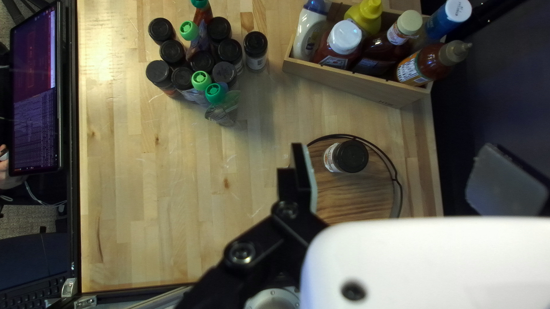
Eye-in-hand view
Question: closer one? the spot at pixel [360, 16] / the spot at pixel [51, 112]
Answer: spot at pixel [360, 16]

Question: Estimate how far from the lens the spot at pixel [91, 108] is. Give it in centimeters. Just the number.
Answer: 64.0

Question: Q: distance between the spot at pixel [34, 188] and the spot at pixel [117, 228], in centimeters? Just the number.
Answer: 53.4

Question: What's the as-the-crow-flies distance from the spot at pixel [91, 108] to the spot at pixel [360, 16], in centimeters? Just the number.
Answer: 56.9

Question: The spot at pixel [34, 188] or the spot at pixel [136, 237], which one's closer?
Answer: spot at pixel [136, 237]

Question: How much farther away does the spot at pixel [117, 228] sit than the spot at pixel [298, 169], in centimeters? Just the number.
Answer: 50.0

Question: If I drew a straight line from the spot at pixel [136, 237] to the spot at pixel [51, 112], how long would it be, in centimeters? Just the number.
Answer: 31.3

